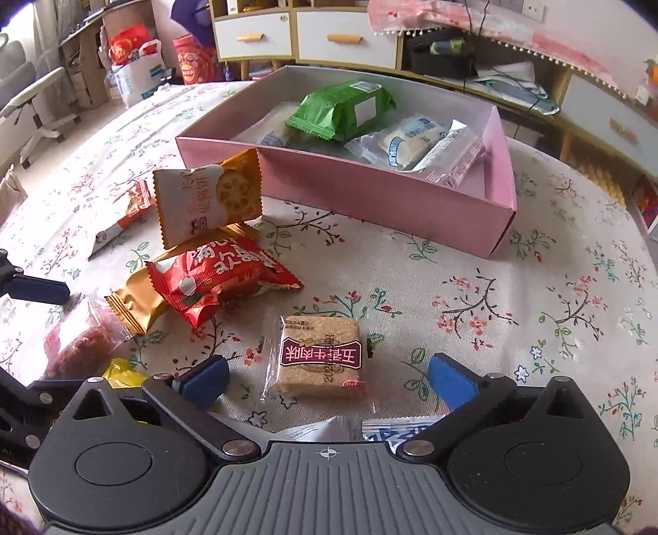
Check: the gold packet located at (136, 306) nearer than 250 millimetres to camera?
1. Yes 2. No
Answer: 1.
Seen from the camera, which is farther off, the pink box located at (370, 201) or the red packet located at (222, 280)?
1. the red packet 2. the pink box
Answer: 2.
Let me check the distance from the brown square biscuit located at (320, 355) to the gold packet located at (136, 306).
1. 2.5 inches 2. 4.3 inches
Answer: 2.
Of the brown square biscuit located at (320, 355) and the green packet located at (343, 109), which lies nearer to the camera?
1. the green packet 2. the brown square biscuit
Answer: 2.
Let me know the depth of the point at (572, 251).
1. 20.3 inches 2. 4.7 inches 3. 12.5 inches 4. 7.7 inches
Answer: 4.
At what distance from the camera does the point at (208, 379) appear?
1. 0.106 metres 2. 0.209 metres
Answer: 1.
